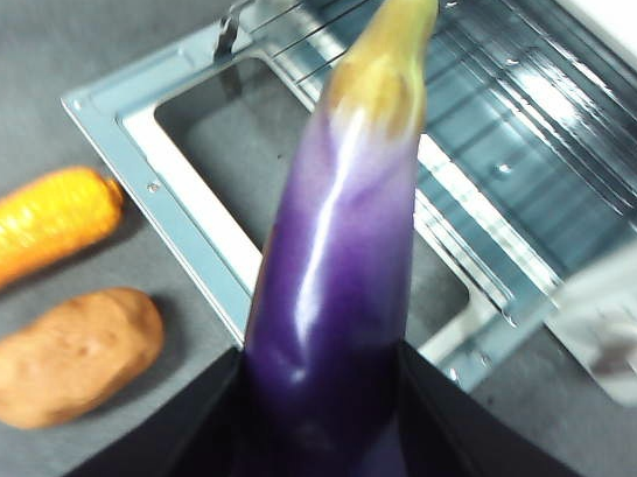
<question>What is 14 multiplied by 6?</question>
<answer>14 multiplied by 6 is 84.</answer>
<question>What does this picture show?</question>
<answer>It shows a gripper holding a purple eggplant above a grey surface with a metal-framed object and other food items on it.</answer>
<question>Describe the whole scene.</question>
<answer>A dark gripper at the bottom of the view holds a shiny purple eggplant with a pale yellow-green top. Behind it, a metal-framed object with a wire rack lies on a dark grey surface. An orange corn-shaped item and a brown potato-like item sit on the left.</answer>
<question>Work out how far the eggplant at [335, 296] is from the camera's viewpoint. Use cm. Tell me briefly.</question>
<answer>Somewhere near 11.0 centimetres.</answer>
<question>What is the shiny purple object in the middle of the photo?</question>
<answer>It is an eggplant.</answer>
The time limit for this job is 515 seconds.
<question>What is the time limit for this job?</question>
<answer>515 seconds</answer>
